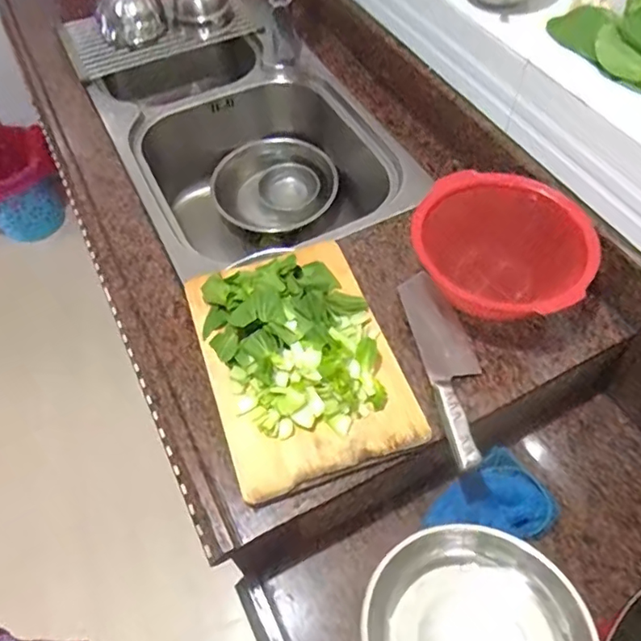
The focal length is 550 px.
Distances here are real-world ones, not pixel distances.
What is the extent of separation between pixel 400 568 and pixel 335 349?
0.773ft

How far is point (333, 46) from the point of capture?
3.280 ft

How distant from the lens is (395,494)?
0.715 m

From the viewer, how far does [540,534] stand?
2.229 feet

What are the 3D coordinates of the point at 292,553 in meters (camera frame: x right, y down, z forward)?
(-0.034, 0.285, 0.676)

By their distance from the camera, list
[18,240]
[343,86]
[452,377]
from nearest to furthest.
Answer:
[452,377] → [343,86] → [18,240]

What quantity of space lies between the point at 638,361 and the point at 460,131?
42.0 cm

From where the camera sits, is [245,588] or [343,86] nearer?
[245,588]

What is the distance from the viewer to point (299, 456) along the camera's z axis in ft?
1.975

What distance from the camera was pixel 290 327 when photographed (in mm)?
641

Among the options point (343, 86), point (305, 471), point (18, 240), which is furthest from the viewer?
point (18, 240)

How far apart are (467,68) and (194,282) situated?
0.474 meters

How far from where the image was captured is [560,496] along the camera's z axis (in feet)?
2.336

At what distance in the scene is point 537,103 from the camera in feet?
2.273

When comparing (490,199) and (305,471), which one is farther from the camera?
(490,199)

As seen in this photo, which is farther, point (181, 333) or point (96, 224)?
point (96, 224)

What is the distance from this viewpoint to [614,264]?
68.5cm

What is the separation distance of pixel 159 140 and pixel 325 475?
2.214 feet

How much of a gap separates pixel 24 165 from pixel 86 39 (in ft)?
1.751

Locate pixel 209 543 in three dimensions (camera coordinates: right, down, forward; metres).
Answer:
(-0.116, 0.234, 0.579)

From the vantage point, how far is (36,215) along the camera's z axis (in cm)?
159.9

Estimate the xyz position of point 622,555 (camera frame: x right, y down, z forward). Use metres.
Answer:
(0.366, 0.285, 0.671)

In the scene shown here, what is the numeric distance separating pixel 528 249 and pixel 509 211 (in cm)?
5.5
